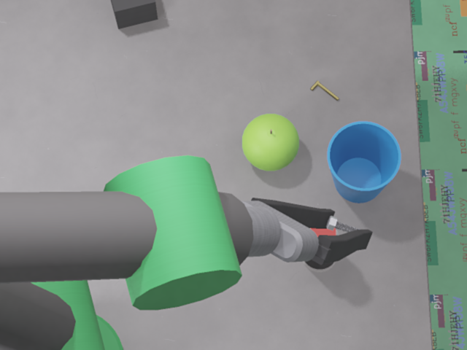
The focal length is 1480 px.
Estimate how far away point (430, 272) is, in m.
2.500
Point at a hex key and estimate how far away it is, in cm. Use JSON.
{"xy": [324, 89], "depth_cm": 184.7}
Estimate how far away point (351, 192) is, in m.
1.738
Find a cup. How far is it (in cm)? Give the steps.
Location: (363, 160)
Edges: (335, 185), (389, 131)
Size in pixels = sqrt((389 - 335)^2 + (185 - 131)^2) = 76 px
True size: about 9.0 cm
Depth = focal length * true size / size in pixels = 1480 * 9.0 / 76 = 175.3 cm
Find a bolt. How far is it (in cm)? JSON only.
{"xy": [338, 225], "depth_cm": 149.8}
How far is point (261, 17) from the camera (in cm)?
188.3
